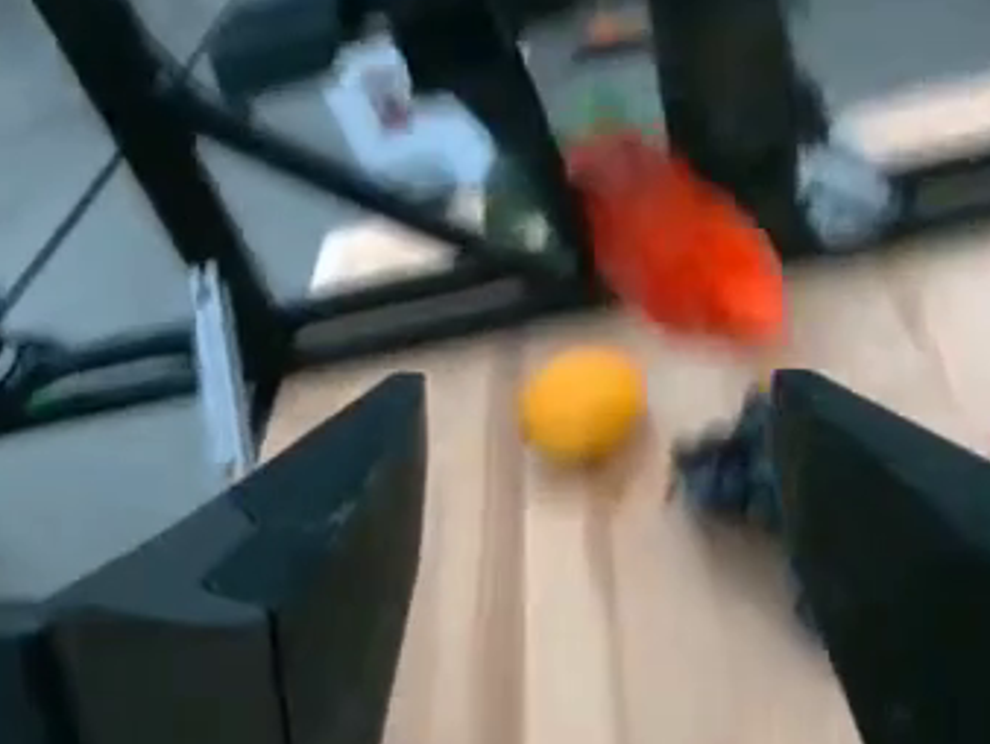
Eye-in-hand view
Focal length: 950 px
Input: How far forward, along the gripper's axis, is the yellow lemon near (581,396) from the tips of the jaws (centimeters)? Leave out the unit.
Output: 36.3
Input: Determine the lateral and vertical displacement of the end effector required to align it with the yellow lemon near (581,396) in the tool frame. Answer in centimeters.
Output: 3.1 to the right, 20.5 down
